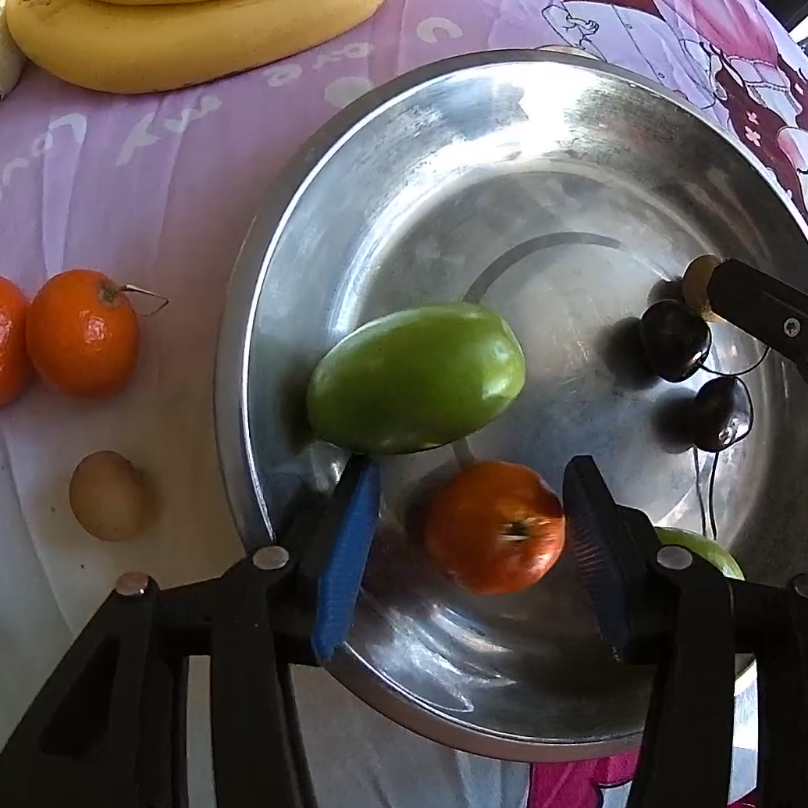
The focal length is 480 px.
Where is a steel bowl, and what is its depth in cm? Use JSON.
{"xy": [541, 187], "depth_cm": 16.9}
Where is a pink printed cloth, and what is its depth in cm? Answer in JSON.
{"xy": [155, 194], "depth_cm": 13.0}
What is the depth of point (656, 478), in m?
0.157
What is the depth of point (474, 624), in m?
0.126
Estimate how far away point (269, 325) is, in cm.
10.7
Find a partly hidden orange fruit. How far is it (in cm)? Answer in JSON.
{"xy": [81, 321], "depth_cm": 9.4}
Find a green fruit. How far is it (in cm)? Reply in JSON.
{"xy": [424, 377], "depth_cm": 10.4}
